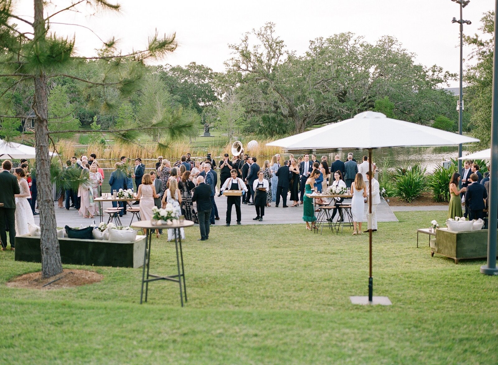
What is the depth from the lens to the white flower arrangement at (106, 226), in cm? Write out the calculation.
Opposite edges: (97, 228), (113, 223)
True size parallel to the image plane ≈ 35.2 cm
Size in the image = √((113 - 97)² + (228 - 223)²) = 17 px
Focal length ≈ 490 px
Depth = focal length × true size / size in the image = 490 × 35.2 / 17 = 1014.6 cm
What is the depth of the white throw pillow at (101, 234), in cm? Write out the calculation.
Opposite edges: (92, 234), (108, 234)
True size parallel to the image plane ≈ 33.8 cm
Size in the image = 108 - 92 = 16 px
Depth = focal length × true size / size in the image = 490 × 33.8 / 16 = 1035.1 cm
